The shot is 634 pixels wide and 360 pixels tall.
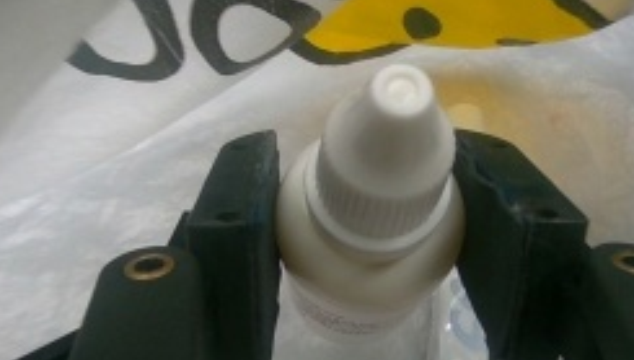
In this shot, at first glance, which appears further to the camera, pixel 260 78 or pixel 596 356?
pixel 260 78

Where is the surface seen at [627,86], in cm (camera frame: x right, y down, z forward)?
(11.8, -3.5, 21.1)

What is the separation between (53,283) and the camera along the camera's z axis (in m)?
0.160

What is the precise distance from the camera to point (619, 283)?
6.6 centimetres

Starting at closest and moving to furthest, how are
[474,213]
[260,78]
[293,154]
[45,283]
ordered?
[474,213], [45,283], [293,154], [260,78]

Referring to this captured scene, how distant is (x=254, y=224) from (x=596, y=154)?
153 millimetres

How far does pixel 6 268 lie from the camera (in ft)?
0.539

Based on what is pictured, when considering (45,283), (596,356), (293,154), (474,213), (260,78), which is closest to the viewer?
(596,356)

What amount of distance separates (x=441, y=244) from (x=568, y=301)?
0.022 meters

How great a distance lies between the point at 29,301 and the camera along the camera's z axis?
157 millimetres

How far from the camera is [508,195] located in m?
0.081

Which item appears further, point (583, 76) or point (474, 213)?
point (583, 76)

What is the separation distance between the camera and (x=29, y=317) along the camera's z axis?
0.154 meters

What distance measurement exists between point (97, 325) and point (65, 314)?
0.342 feet

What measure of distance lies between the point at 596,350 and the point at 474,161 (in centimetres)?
3.7

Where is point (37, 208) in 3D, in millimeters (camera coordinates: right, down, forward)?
(-87, 9, 177)

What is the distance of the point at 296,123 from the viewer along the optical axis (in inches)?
7.91

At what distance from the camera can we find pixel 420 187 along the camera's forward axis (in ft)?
0.251

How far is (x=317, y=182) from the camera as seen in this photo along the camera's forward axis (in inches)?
3.34

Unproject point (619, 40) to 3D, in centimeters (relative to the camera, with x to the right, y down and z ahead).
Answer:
(12.5, -5.7, 23.0)

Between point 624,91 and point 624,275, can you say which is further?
point 624,91

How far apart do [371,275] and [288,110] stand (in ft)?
0.408

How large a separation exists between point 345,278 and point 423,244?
13 mm
